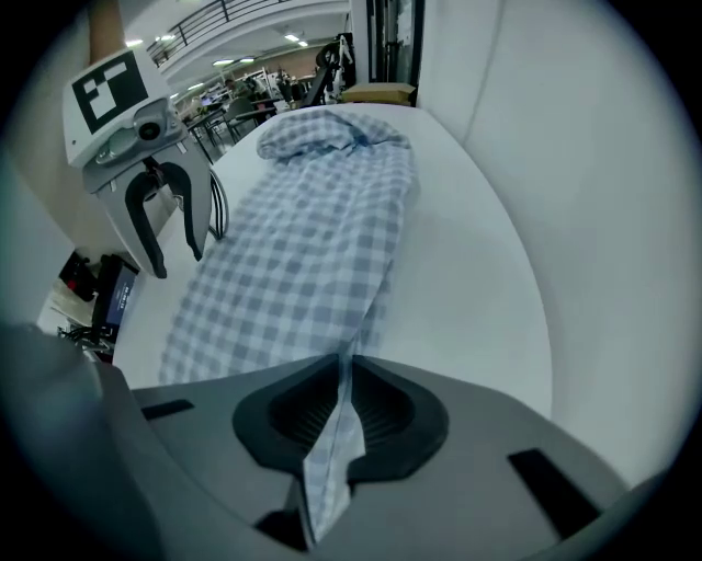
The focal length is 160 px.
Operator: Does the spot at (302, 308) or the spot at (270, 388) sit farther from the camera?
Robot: The spot at (302, 308) is farther.
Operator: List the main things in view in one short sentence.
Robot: A checkered cloth lies on a white table, with two grippers, a cardboard box, a chair and a railing also in view.
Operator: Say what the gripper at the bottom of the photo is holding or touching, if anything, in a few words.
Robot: Part of the blue-and-white checkered cloth
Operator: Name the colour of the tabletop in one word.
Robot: White
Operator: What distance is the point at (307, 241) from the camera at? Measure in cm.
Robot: Somewhere near 16.0cm.
